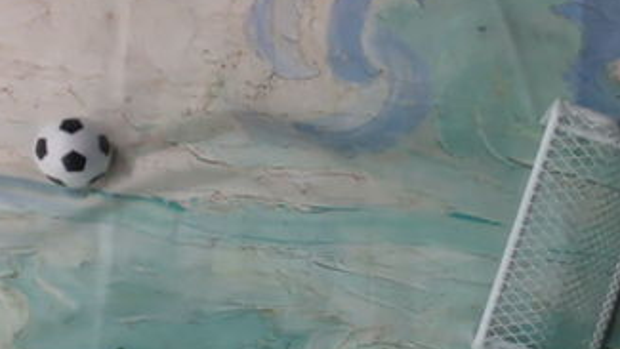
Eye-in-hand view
Along the viewing direction, how far away is the spot at column 523, row 315? Round it.
Answer:
39 centimetres, roughly.
From the spot at column 248, row 229, how far is the spot at column 355, row 210? Round it.
Answer:
Roughly 5 centimetres in a straight line.
For this image, determine the depth of the spot at column 599, row 332. Round it.
Answer:
Roughly 39 centimetres from the viewpoint.
